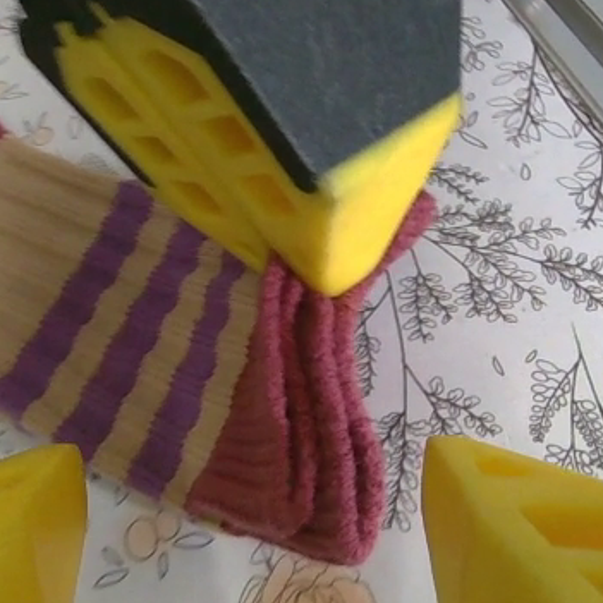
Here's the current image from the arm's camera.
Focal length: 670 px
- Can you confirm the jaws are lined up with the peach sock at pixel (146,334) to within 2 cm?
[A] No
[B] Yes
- [A]
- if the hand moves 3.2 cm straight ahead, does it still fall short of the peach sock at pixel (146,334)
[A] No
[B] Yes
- [B]
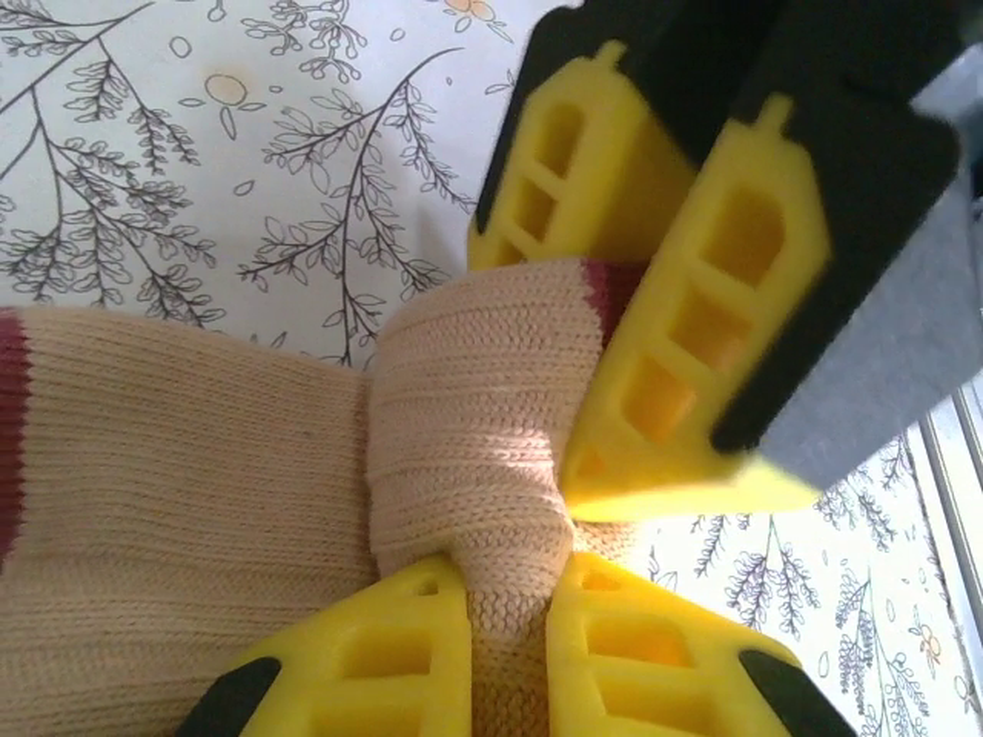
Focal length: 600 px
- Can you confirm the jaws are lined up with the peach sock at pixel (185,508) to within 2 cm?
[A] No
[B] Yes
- [A]
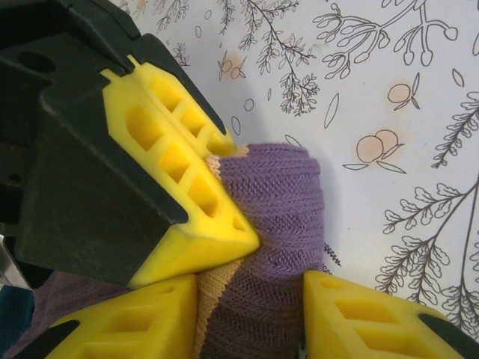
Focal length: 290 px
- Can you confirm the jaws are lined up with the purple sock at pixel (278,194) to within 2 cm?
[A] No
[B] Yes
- [A]
